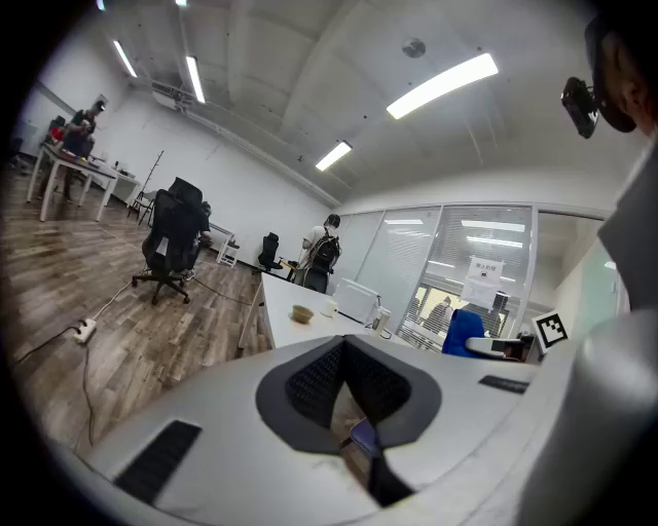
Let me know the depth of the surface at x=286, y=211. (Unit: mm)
3910 millimetres
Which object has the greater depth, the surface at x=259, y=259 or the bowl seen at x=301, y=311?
the surface at x=259, y=259
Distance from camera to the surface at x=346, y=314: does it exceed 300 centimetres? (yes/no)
no
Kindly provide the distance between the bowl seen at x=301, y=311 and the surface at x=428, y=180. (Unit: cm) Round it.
279 centimetres
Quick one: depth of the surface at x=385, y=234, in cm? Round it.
257 centimetres
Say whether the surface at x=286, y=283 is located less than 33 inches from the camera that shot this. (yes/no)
no
